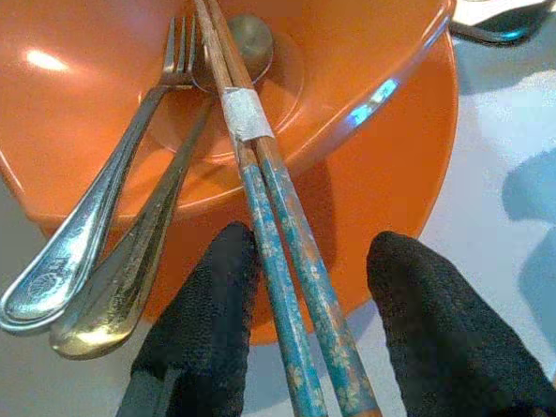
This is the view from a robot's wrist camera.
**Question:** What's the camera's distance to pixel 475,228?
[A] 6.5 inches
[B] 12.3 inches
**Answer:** [A] 6.5 inches

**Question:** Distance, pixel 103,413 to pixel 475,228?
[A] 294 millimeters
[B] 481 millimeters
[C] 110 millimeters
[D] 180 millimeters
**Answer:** [D] 180 millimeters

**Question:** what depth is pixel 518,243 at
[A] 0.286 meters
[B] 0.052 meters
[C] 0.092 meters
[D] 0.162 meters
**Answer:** [D] 0.162 meters

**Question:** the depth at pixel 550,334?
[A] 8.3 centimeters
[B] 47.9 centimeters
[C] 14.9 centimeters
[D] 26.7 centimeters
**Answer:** [C] 14.9 centimeters

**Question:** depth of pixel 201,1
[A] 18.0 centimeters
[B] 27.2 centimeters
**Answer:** [A] 18.0 centimeters

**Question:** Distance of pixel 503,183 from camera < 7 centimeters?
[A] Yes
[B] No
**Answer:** [B] No

